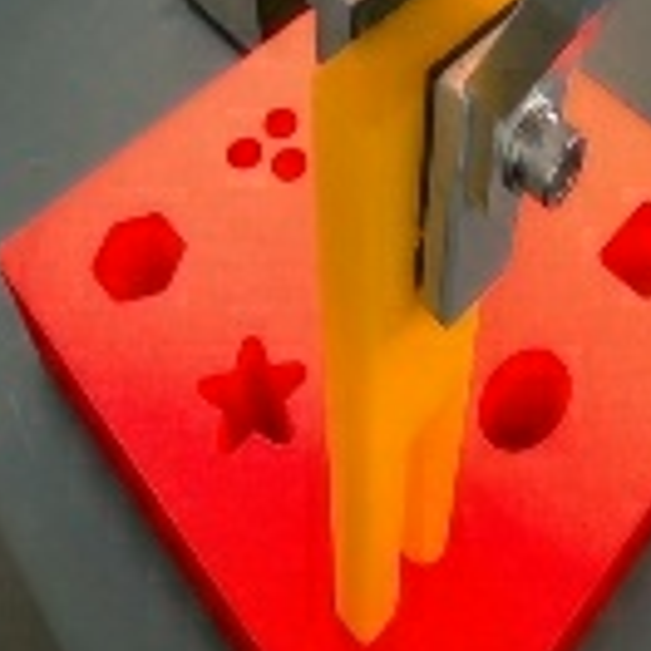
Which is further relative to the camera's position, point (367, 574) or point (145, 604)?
point (145, 604)

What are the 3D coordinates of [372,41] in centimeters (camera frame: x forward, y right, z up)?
(12.6, 0.8, 3.4)

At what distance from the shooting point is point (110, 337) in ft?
0.952

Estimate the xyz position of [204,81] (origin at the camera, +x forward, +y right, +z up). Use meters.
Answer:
(0.437, -0.066, 0.100)

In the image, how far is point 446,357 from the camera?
17.1 centimetres

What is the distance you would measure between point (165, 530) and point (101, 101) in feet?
0.718

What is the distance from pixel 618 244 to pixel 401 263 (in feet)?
0.639

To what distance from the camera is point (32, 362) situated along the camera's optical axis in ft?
1.153

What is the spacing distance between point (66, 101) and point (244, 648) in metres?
0.271

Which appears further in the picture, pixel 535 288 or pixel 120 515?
pixel 120 515

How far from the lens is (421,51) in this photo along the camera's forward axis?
0.124 metres

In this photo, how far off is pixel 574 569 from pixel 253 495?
0.343 ft

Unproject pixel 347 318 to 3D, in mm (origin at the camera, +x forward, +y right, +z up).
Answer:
(144, 4, 1)

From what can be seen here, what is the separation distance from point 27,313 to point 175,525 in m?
0.103

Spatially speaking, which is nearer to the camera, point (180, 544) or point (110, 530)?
point (180, 544)

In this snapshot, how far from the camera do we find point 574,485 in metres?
0.248

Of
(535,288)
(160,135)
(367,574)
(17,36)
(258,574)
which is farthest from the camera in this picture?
(17,36)

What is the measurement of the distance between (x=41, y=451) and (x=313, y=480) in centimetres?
13.5

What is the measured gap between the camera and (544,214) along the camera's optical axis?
305 mm

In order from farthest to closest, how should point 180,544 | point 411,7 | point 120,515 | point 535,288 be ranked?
point 120,515 → point 535,288 → point 180,544 → point 411,7

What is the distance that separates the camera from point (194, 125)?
0.343 metres

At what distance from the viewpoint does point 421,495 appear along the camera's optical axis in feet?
0.691

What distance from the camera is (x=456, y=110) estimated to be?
116 mm
